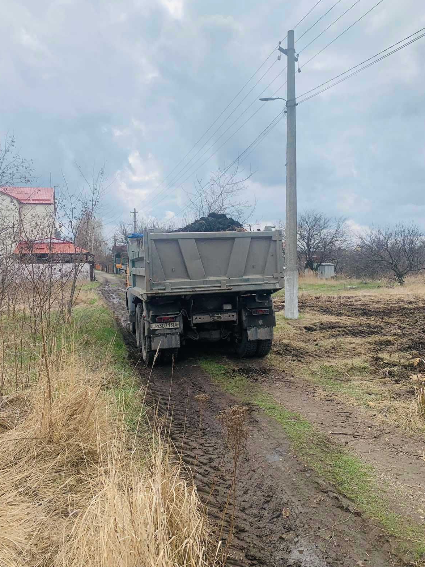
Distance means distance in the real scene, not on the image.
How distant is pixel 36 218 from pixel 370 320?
8.59 metres

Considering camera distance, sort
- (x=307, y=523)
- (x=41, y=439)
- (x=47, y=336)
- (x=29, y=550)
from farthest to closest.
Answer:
(x=47, y=336) > (x=41, y=439) > (x=307, y=523) > (x=29, y=550)

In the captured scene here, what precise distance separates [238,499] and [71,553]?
1375 mm

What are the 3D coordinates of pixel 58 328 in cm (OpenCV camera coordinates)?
(-265, 78, 691)

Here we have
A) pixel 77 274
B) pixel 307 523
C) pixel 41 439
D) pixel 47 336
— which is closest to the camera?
pixel 307 523

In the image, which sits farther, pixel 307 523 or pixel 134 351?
pixel 134 351

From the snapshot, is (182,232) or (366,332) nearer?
(182,232)

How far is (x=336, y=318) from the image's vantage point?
11113 mm

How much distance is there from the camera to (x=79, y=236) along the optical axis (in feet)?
24.6

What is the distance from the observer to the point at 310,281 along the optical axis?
25950 millimetres

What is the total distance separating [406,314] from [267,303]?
6.73 m

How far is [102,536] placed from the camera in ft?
6.71

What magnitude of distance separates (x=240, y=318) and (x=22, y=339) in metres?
3.58

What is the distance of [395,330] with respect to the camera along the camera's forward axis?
370 inches

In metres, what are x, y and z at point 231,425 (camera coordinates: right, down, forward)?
(0.20, 1.46, 4.14)

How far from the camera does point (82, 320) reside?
32.0 feet

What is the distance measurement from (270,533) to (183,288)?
4171 millimetres

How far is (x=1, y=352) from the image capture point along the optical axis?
4.76m

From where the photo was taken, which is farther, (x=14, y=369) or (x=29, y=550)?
(x=14, y=369)

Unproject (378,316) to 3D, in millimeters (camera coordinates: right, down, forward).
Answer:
(4807, 946, 11581)

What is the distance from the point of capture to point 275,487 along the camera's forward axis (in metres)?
3.25

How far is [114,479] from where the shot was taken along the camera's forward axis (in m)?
2.66

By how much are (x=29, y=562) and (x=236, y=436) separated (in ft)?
5.01
